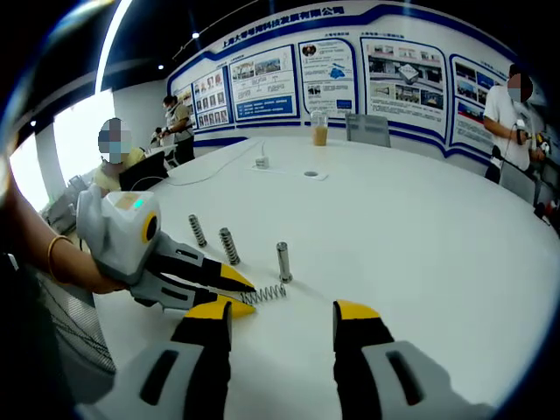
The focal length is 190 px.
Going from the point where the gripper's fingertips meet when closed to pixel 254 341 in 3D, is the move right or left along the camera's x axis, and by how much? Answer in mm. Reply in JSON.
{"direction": "left", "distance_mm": 33}

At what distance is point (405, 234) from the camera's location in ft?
0.877

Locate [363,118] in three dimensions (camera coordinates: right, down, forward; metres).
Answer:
(0.746, -0.905, 1.418)

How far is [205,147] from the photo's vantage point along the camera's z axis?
11.615ft

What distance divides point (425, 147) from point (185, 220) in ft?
7.281

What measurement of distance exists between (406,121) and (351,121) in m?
0.711

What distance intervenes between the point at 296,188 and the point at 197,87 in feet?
12.336

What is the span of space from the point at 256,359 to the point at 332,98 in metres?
2.299

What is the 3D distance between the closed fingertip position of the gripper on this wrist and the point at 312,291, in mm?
89

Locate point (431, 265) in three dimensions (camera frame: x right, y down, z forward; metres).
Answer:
(0.222, 0.074, 0.201)

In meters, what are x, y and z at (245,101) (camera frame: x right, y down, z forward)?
(-0.580, -1.760, 2.405)

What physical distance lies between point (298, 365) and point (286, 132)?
8.521ft

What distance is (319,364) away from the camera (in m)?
0.129

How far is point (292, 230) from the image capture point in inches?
12.05

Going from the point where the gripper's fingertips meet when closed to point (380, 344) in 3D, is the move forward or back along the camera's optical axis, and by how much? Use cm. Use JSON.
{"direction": "back", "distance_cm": 7.5}

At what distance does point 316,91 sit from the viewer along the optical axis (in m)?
1.812

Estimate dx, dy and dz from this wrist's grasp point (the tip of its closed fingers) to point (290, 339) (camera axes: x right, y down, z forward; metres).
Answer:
(0.004, 0.062, 0.030)

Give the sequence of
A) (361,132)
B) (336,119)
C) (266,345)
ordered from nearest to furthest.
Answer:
(266,345) → (361,132) → (336,119)

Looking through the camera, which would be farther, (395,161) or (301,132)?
(301,132)

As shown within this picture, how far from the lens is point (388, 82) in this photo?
1.307 m

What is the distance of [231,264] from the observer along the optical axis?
0.819 ft

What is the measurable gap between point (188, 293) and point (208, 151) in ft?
13.119

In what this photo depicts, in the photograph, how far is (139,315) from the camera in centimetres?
16.6

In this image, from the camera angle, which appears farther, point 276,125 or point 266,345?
point 276,125

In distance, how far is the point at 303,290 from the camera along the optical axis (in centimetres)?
20.7

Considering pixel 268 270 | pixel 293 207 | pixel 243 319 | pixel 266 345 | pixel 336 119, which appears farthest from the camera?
pixel 336 119

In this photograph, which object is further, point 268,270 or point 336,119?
point 336,119
